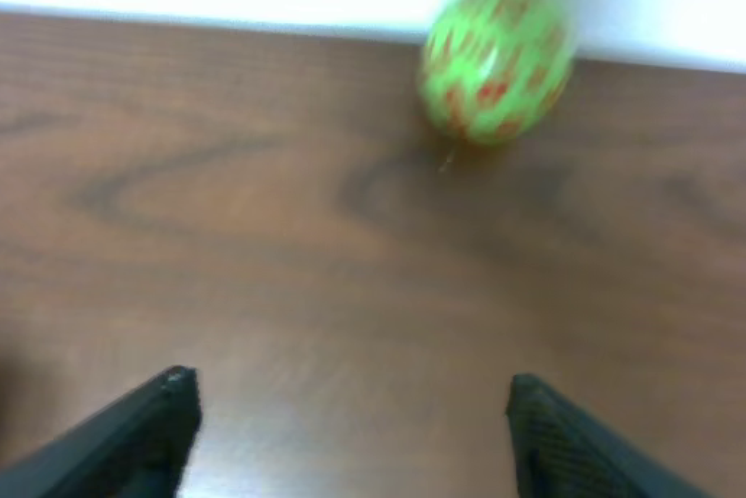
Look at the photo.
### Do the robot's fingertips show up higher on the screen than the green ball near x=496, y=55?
No

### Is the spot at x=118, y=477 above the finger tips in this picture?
No

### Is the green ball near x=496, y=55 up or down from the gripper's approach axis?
Up

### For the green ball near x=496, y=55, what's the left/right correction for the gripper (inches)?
Right by 2.3 in

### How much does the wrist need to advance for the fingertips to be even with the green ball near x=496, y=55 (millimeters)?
Roughly 128 mm

